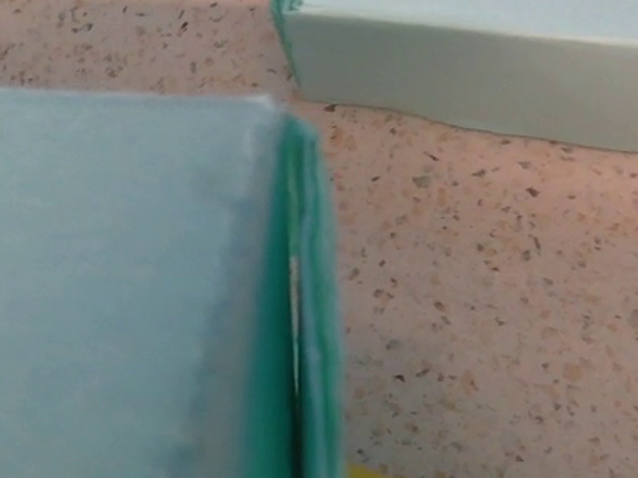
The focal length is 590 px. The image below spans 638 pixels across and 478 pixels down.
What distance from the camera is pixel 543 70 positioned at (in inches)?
5.09

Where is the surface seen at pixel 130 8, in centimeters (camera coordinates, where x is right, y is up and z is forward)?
(-5.8, 7.0, 18.0)

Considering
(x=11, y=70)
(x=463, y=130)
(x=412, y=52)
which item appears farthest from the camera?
(x=11, y=70)

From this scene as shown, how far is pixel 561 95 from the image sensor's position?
0.447 feet

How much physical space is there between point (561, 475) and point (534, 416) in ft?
0.047

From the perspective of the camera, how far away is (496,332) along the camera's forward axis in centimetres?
14.6

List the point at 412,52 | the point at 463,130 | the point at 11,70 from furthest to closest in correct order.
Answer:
the point at 11,70 > the point at 463,130 > the point at 412,52

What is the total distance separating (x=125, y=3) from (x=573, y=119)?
0.433 ft

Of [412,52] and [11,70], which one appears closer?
[412,52]

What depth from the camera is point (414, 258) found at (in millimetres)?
152

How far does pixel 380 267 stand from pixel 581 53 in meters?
0.065

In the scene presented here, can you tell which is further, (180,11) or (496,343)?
(180,11)

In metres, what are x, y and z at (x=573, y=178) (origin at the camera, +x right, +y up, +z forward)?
(0.064, 0.015, 0.153)

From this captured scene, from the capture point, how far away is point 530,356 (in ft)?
0.471

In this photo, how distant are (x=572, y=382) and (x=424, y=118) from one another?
7.6 cm

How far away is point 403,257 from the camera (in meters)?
0.153

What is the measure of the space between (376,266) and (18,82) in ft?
0.403

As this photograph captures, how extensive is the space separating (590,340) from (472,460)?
40 mm

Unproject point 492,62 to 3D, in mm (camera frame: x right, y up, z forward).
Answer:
(37, 37, 130)

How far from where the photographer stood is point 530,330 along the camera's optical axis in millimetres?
145

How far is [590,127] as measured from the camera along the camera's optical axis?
14.6 centimetres

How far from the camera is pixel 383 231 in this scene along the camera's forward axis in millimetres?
155

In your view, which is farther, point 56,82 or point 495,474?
point 56,82
